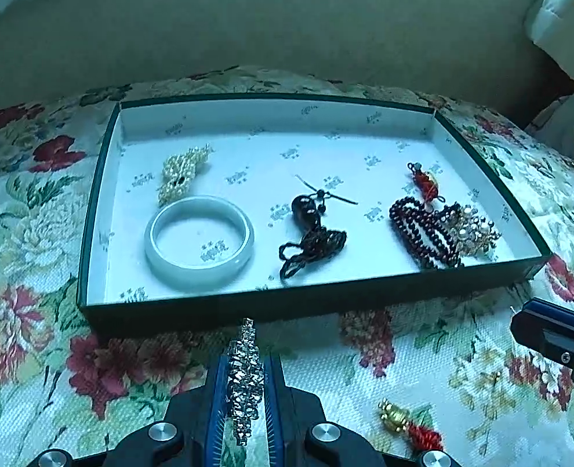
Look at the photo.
Can you estimate how far the surface at <210, 322> is from the surface at <257, 263> in centimeters? A rough figure will do. Number only.
Answer: 5
Can you estimate how far the surface at <516, 319> is from the surface at <8, 316> in centimeters? A rough figure will do. Number only.
Answer: 29
Can you estimate how far the surface at <338, 438> is from the surface at <31, 369> in centimeters? A rough figure will do. Number only.
Answer: 17
40 cm — is the surface at <8, 316> closer than that to the camera?
Answer: Yes.
In terms of distance from the camera, does the surface at <485, 383> exceed the surface at <31, 369>?
Answer: Yes.
Can you tell how far the surface at <338, 438> is from the camera in centimeters? A rough figure will do. Number only.
Answer: 7
